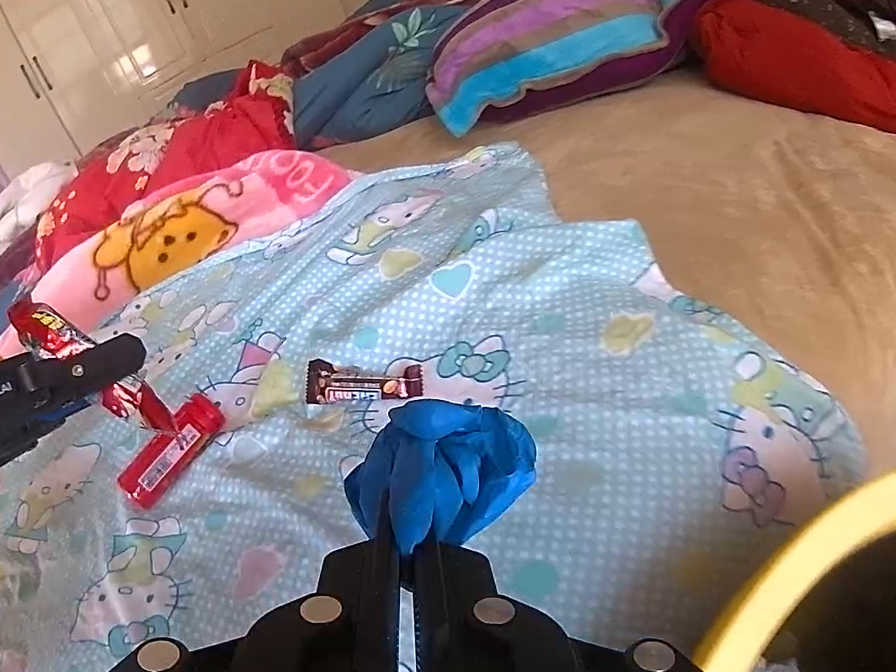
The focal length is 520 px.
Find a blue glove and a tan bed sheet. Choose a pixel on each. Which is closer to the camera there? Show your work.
Blue glove: pixel (452, 466), depth ≈ 12.7 cm
Tan bed sheet: pixel (803, 253), depth ≈ 29.0 cm
Depths: 12.7 < 29.0
Closer: blue glove
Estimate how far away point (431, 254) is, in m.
0.42
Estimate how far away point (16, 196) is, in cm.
100.6
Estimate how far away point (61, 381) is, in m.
0.17
